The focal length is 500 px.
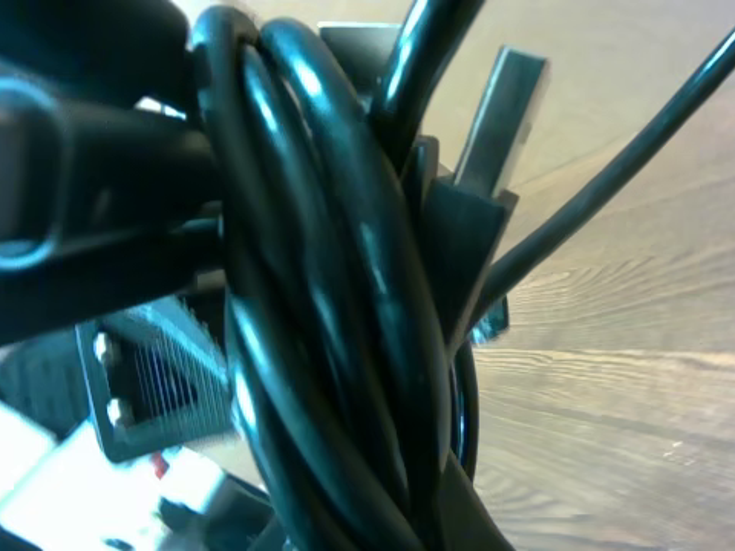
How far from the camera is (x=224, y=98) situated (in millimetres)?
74

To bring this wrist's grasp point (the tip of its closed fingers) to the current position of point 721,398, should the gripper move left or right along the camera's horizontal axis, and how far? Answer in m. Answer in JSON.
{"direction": "right", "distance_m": 0.275}

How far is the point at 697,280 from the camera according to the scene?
18.17 inches

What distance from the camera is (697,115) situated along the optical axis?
60.4 centimetres

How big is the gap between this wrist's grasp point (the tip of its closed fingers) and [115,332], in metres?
0.102

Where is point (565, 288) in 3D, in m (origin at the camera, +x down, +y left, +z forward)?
(0.017, -0.266, 0.648)

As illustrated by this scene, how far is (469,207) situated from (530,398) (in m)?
0.557

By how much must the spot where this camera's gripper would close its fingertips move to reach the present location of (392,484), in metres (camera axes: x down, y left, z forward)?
(-0.006, 0.003, -0.026)

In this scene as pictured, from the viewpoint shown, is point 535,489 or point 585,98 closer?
point 535,489

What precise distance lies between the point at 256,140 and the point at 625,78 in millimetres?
733

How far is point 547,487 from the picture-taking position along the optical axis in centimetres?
48.5

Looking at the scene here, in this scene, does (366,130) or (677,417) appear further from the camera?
(677,417)

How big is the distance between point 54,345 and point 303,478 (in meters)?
0.228

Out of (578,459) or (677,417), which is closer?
(677,417)

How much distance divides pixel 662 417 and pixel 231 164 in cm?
46.0

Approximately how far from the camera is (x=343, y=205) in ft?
0.236

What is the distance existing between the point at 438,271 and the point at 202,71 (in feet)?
0.158

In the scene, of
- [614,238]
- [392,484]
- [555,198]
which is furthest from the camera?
[555,198]

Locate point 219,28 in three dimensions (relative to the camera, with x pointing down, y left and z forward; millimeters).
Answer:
(-38, 23, 78)

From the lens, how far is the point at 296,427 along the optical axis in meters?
0.066

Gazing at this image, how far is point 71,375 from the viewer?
0.251 metres

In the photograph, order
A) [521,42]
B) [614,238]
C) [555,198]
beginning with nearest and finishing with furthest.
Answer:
[614,238] → [521,42] → [555,198]

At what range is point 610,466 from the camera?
433 mm

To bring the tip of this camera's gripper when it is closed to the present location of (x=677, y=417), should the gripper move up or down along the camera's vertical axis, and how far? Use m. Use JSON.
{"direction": "down", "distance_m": 0.085}

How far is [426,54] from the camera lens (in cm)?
7.3

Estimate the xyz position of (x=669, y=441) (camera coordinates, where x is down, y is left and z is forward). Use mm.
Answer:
(138, -251, 395)
